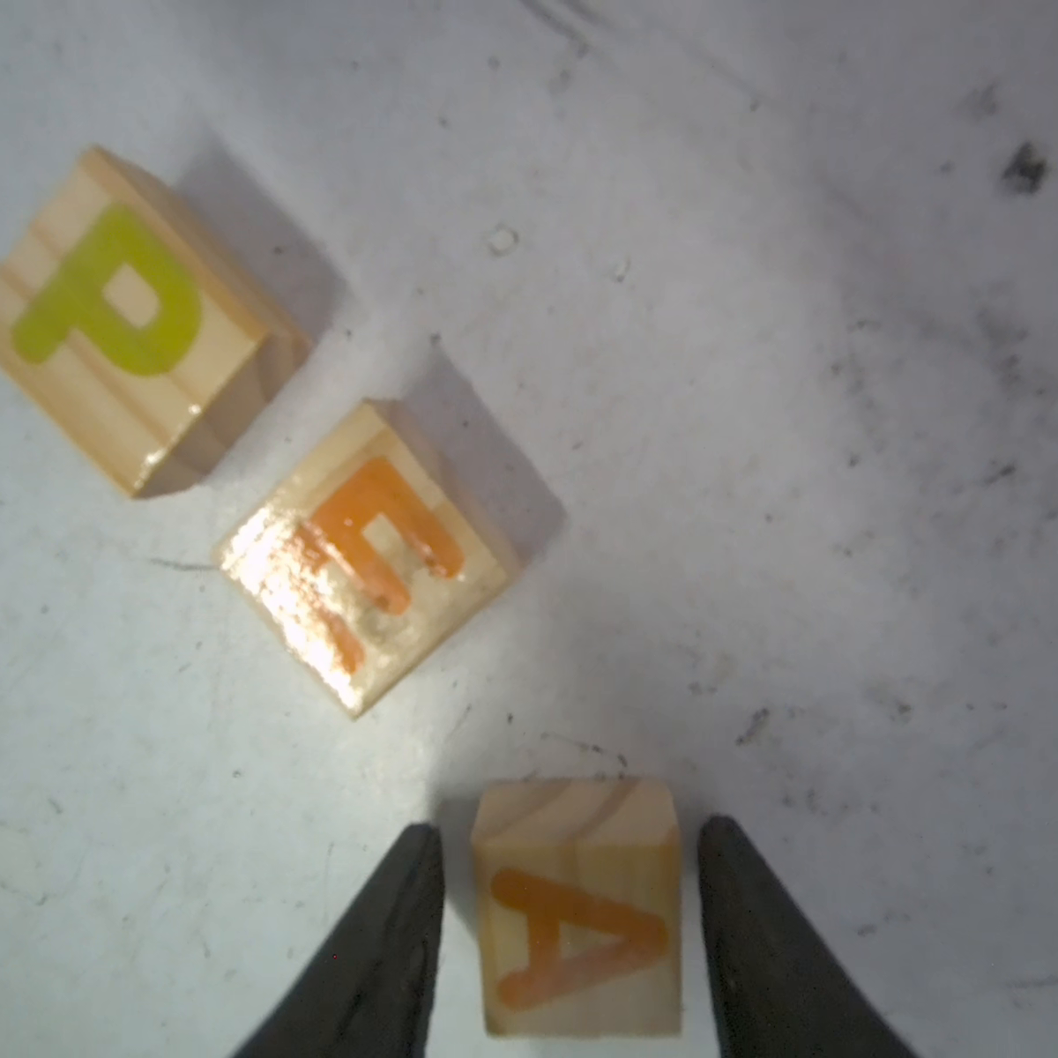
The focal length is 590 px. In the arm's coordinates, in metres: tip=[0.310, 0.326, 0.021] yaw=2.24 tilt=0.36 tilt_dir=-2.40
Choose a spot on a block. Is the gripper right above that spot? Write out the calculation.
Block: at (123, 317)
Going straight down, the gripper lands at: (566, 855)
Error right in the picture ≈ -0.057 m
Error up in the picture ≈ 0.077 m
Picture right, in the arm's axes = (cos(yaw), sin(yaw)) = (cos(2.24), sin(2.24)) = (-0.620, 0.784)
Picture up, in the arm's axes = (-sin(yaw), cos(yaw)) = (-0.784, -0.620)
Move = error right × picture right + error up × picture up = -0.057 × (-0.620, 0.784) + 0.077 × (-0.784, -0.620) = (-0.025, -0.092) m
New position = tip + move = (0.310, 0.326) + (-0.025, -0.092) = (0.285, 0.234) m
Length of the move = √((-0.025)² + (-0.092)²) = 0.095 m
Lined up (within 0.02 m)? 0.095 ≥ 0.02, so no
